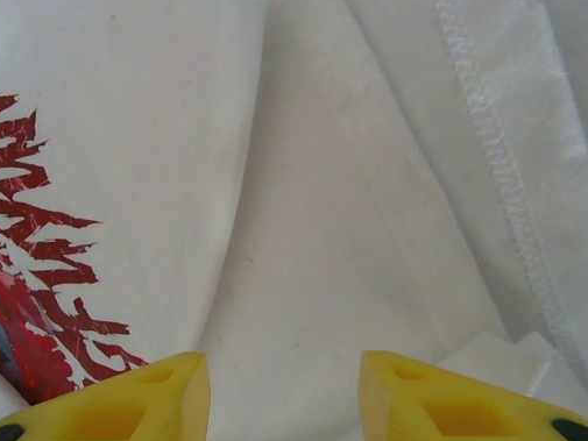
Is the camera more than 7cm away from pixel [342, 41]?

Yes.

Checking: how far is the graphic at [14, 237] from my camera right now, in cm? Tell me briefly.

22.5cm.

How far is the graphic at [14, 237] located from pixel [1, 25], in cm? Tell me briefly.

I'd say 10.2cm.

How long would a straight line from pixel [529, 121] to pixel [282, 290] be, in cm? Tell me briefly.

Estimated: 9.3cm.

pixel [282, 290] vs pixel [224, 385], which is further away
Tell me briefly.

Pixel [224, 385] is the farther one.

I need to know which is nearer the camera, pixel [342, 308] or pixel [62, 214]. Tell me briefly.

Pixel [342, 308], by the look of it.

